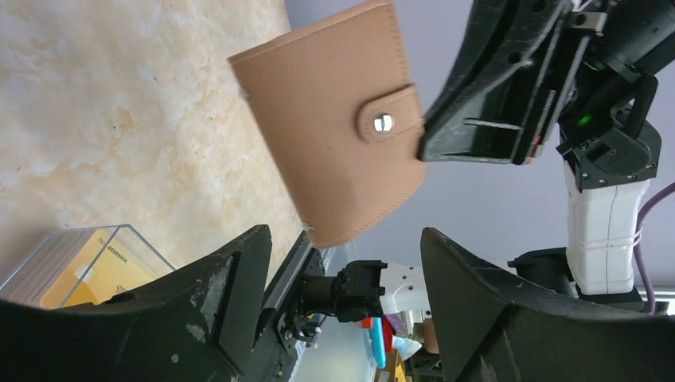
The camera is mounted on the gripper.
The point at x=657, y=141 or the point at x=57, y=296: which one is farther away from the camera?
I think the point at x=657, y=141.
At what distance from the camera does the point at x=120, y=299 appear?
Close to 0.071 m.
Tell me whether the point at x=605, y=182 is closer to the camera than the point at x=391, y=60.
No
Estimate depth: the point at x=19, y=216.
About 0.217 m.
